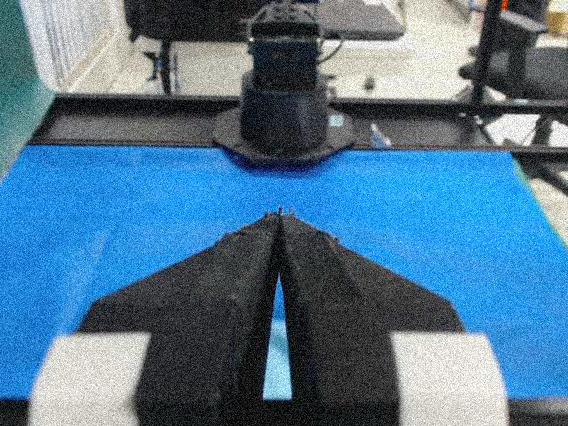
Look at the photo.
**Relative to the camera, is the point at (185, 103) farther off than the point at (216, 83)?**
no

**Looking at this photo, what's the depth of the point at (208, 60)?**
around 101.0 cm

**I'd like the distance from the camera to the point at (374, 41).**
around 89.8 cm

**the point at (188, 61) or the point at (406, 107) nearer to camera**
the point at (406, 107)

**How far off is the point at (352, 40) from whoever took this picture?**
around 90.1 cm

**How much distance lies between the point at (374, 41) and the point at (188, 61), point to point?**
around 33.4 cm

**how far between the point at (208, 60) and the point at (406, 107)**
around 52.6 cm

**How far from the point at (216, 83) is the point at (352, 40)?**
around 27.2 cm

